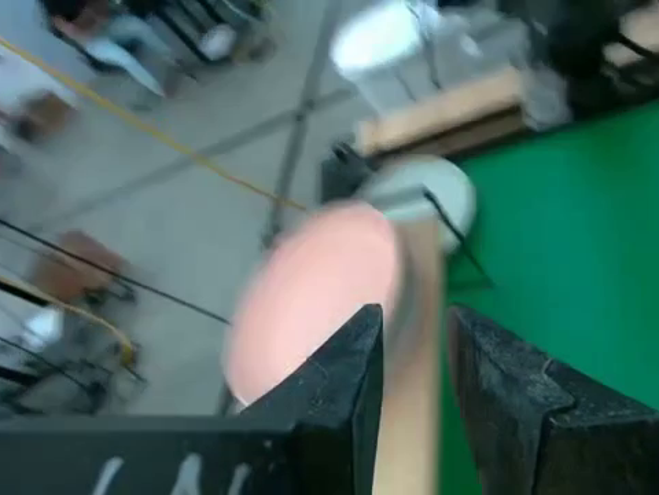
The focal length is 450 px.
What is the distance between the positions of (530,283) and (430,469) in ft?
0.868

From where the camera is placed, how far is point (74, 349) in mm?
2808

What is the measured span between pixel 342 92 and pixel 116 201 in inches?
86.94

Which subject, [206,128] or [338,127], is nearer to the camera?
[338,127]

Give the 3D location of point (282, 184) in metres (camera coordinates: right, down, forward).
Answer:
(-0.261, -0.356, 2.586)

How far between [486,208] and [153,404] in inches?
81.60

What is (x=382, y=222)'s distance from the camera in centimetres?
35.7

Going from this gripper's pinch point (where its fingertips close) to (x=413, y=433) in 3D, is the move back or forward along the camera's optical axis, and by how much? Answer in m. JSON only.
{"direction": "forward", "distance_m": 0.211}

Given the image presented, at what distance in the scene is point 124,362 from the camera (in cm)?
250.8

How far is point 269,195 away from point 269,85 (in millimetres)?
1203

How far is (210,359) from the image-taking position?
211.5 cm

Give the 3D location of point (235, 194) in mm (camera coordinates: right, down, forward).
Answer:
(-564, -323, 2796)

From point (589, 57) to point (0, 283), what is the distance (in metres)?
3.240

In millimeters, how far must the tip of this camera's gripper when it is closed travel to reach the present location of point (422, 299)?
270

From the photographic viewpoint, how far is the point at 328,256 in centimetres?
39.3

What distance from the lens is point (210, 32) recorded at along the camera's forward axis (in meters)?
4.166

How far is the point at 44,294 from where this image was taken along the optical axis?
9.535 feet

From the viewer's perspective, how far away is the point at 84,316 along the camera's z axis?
2.928 metres

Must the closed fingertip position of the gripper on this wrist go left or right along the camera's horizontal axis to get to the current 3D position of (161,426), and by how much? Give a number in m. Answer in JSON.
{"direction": "left", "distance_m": 0.035}

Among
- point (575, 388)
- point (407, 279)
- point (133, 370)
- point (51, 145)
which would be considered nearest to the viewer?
point (575, 388)

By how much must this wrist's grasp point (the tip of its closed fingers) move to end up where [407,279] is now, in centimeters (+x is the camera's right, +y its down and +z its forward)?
(3.6, 0.4, 21.6)

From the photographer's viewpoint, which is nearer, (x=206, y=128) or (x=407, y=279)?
(x=407, y=279)

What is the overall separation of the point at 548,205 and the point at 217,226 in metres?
2.392

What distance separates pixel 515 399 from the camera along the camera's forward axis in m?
0.063

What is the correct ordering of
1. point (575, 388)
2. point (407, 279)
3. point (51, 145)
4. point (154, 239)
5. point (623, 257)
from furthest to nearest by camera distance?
point (51, 145)
point (154, 239)
point (623, 257)
point (407, 279)
point (575, 388)

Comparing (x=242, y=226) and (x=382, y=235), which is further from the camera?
(x=242, y=226)

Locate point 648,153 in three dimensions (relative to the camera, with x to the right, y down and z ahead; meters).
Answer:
(0.367, -0.109, 0.472)
